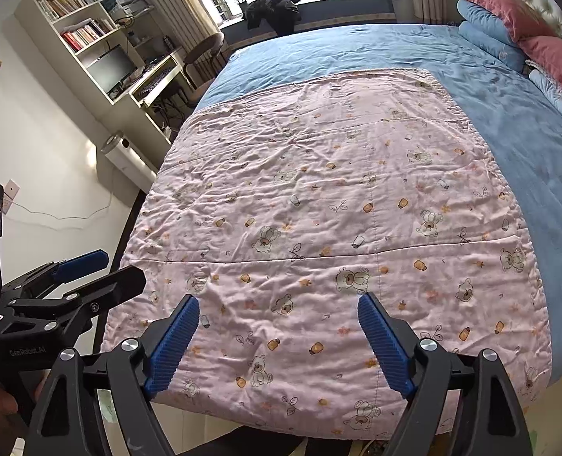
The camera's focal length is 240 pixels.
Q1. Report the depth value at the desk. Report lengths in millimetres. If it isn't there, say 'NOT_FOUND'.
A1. ~1318 mm.

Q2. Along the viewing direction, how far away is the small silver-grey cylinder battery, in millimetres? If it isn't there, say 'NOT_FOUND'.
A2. NOT_FOUND

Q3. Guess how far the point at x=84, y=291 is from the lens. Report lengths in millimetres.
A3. ~92 mm.

